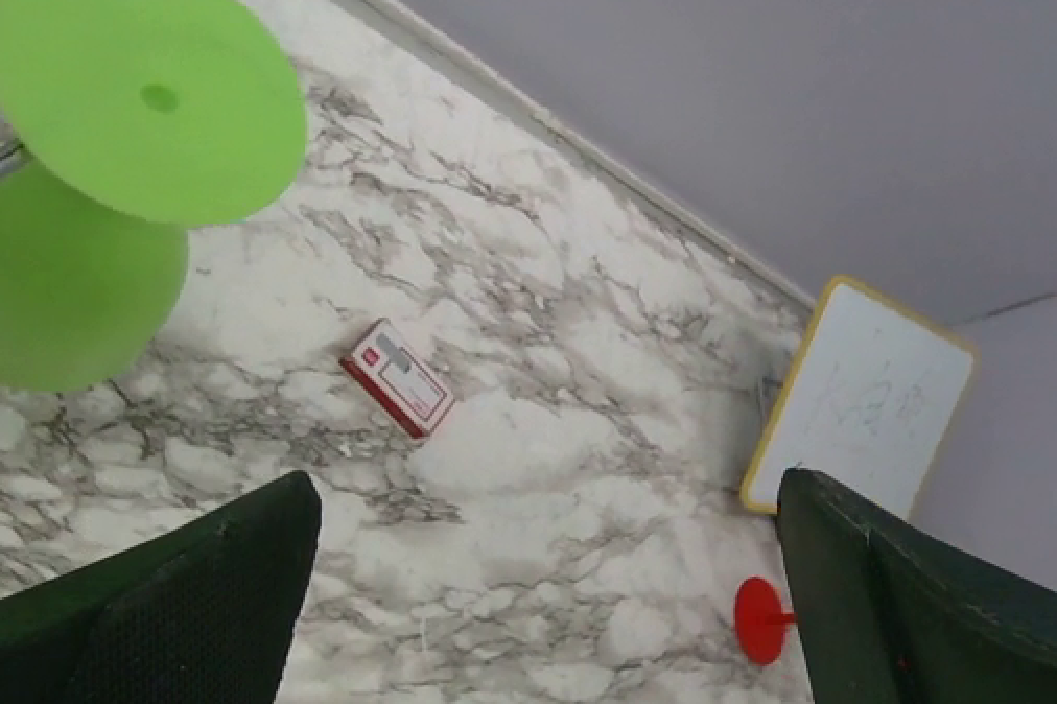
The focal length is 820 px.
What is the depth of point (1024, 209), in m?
0.770
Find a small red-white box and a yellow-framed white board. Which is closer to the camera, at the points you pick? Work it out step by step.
Small red-white box: pixel (383, 364), depth ~ 49.6 cm
Yellow-framed white board: pixel (876, 385), depth ~ 75.8 cm
Depths: 49.6 < 75.8
Closer to the camera: small red-white box
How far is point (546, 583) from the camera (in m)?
0.560
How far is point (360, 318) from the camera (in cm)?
51.1
